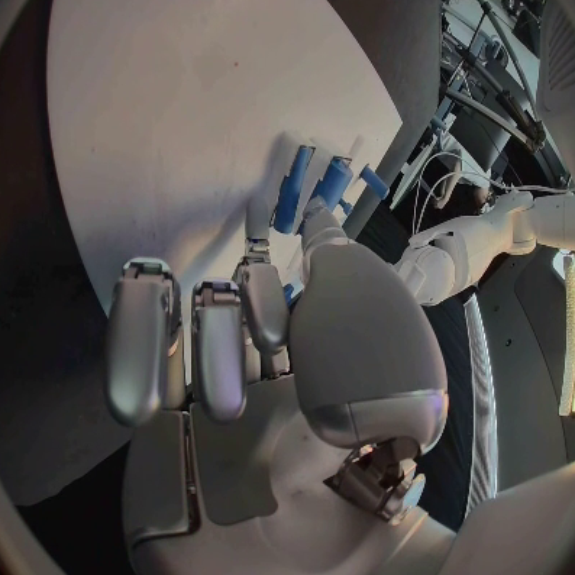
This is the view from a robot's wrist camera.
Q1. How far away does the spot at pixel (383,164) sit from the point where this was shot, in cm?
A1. 32.5 centimeters

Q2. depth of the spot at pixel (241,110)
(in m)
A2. 0.073 meters

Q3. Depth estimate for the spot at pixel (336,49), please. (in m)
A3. 0.078 meters

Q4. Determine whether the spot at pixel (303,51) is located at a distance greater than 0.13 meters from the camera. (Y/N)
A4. N

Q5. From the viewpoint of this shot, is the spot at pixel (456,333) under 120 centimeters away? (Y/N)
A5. N

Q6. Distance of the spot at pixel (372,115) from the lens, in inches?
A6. 6.4 inches

